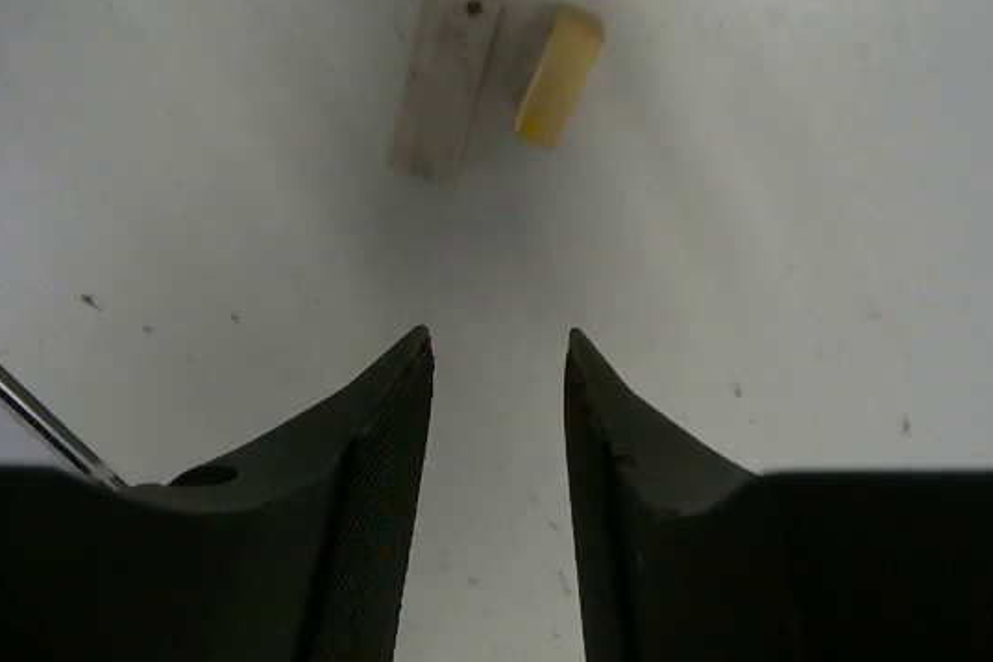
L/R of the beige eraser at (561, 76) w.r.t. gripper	right
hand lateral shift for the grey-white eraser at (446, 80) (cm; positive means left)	1.6
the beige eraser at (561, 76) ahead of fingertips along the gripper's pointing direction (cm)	6.9
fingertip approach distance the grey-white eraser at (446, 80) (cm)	7.9
